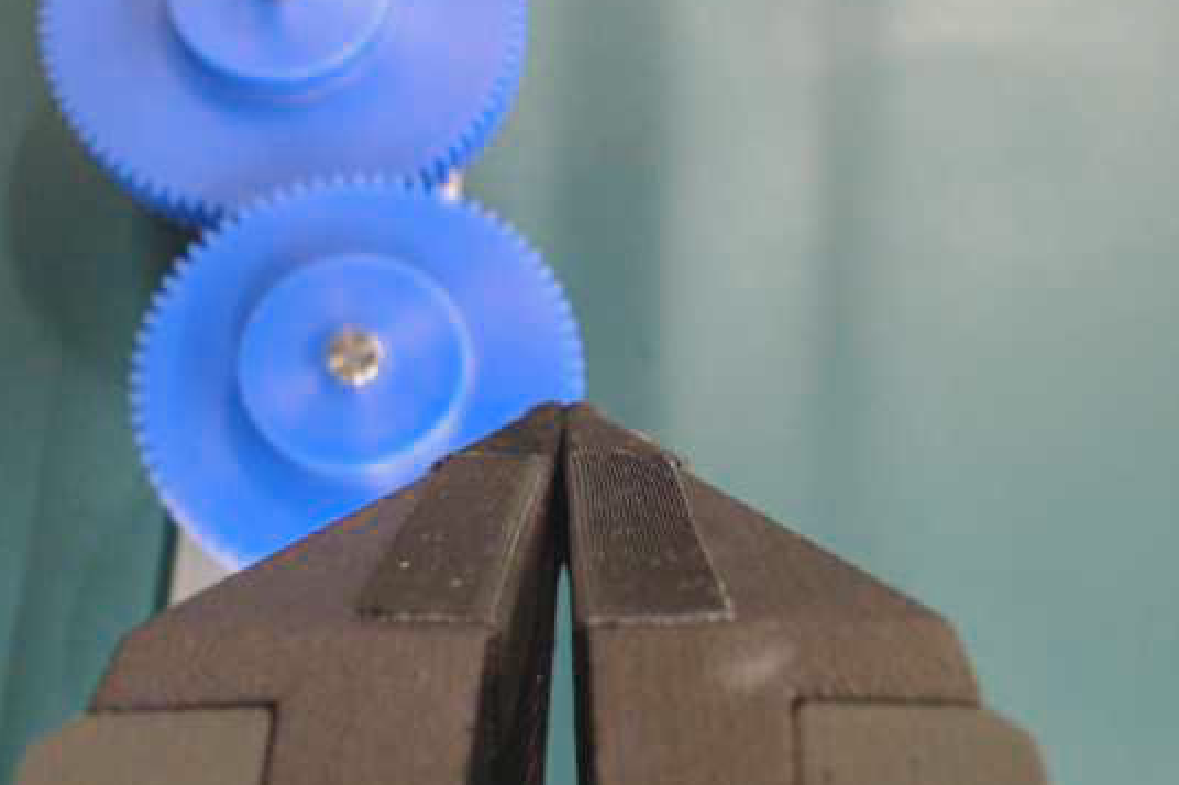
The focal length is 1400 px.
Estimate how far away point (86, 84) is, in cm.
35.3
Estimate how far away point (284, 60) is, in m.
0.34
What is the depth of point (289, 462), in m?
0.30
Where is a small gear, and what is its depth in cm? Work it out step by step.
Pixel: (357, 326)
Edges: (139, 439), (527, 245)
Apparent size = √((527 − 139)² + (439 − 245)²) = 434 px
Physical size ≈ 9.8 cm
Depth = focal length × physical size / apparent size = 1400 × 9.8 / 434 = 31.6 cm
